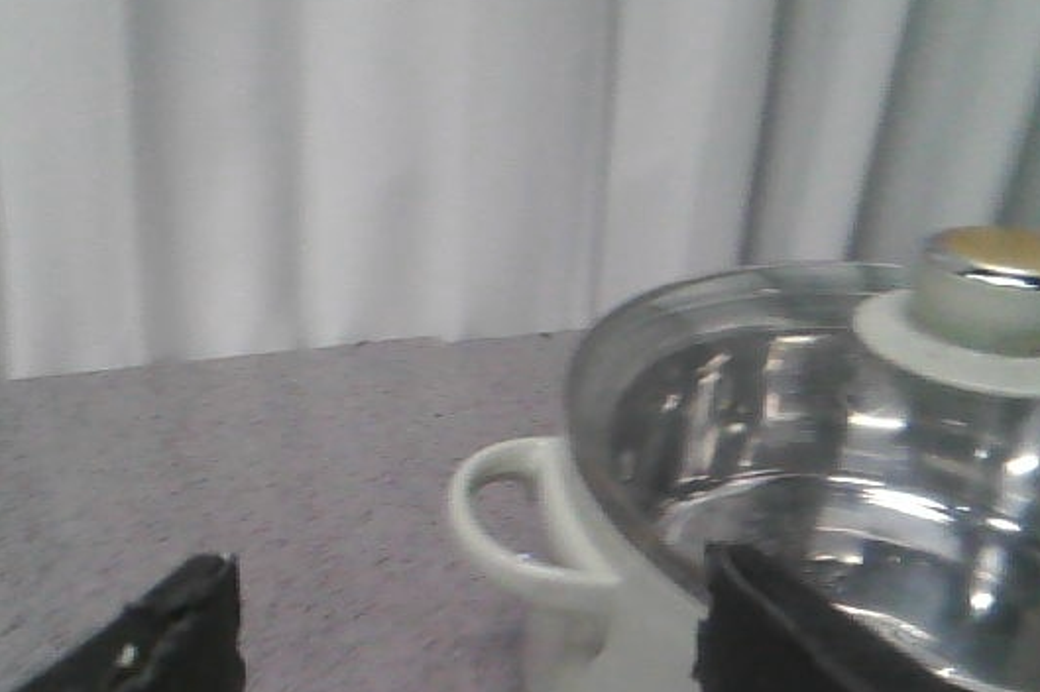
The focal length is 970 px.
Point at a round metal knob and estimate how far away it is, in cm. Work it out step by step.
Location: (1001, 289)
Opposite edges: (986, 350), (1016, 228)
Apparent size = sqrt((1016 - 986)^2 + (350 - 228)^2) = 126 px
Actual size: about 3.7 cm
Depth = focal length * actual size / apparent size = 970 * 3.7 / 126 = 28.5 cm
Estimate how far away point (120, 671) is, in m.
0.08
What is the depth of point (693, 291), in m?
0.41
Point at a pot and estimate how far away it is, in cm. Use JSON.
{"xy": [883, 474], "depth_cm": 41.4}
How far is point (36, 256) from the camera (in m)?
0.58
